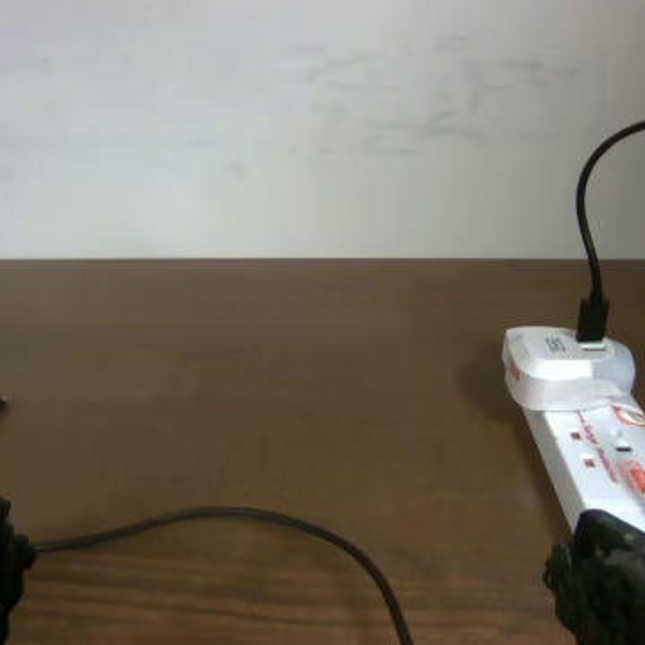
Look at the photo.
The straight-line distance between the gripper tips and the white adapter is 273 millimetres.
